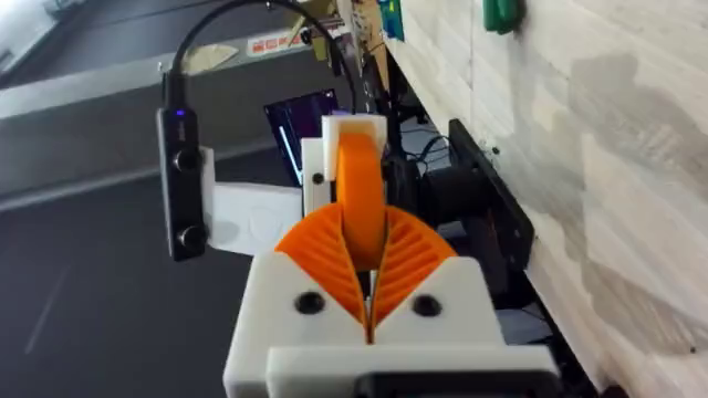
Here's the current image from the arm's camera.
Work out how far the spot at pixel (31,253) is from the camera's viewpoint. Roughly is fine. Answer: The range from the camera to the spot at pixel (31,253) is 3.2 metres.
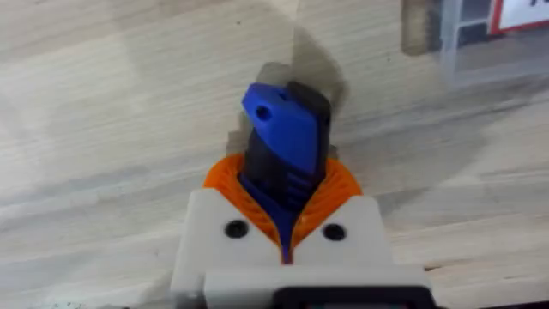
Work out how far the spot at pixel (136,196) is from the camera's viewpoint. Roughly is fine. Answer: The range from the camera to the spot at pixel (136,196) is 0.2 metres.
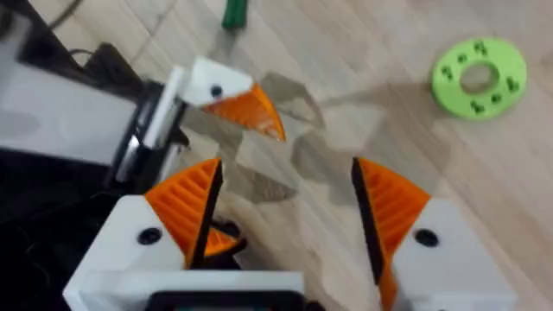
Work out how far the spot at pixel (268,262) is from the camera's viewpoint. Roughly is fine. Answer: The range from the camera to the spot at pixel (268,262) is 0.5 metres.
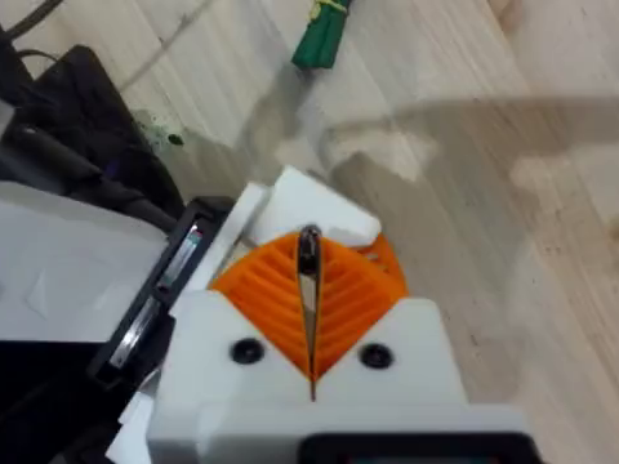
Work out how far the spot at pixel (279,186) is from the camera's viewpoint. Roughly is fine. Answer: The range from the camera to the spot at pixel (279,186) is 0.2 metres.
